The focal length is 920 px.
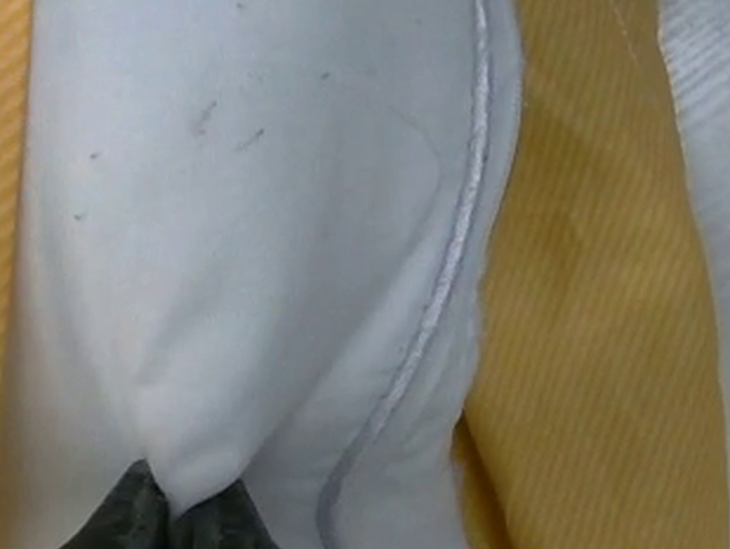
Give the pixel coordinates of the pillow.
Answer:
[243,111]

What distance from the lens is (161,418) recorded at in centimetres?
12.6

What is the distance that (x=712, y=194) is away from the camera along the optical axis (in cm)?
23.6

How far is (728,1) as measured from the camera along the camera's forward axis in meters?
0.236

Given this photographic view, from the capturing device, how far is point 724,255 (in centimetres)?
23.5

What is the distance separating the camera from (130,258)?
0.132 meters

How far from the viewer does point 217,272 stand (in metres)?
0.131

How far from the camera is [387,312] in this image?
0.144 meters

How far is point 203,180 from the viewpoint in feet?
0.443

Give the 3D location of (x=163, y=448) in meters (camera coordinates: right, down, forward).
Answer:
(-0.028, 0.024, 0.125)

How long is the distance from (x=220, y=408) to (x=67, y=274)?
3.1 centimetres

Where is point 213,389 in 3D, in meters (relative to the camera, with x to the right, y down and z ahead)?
(-0.021, 0.016, 0.127)

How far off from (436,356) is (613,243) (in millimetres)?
59
